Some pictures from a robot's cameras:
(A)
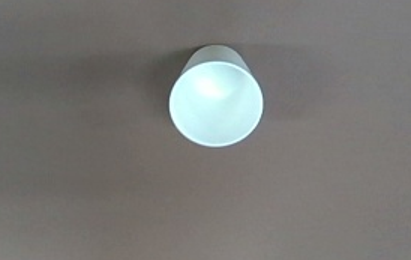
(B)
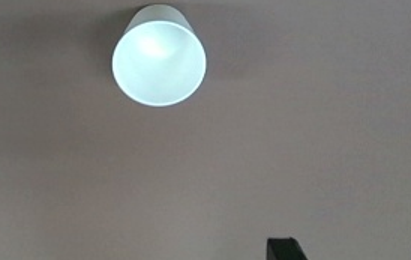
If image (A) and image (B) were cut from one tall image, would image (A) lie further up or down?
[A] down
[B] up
B

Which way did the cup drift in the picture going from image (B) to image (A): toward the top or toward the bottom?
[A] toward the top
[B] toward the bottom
B

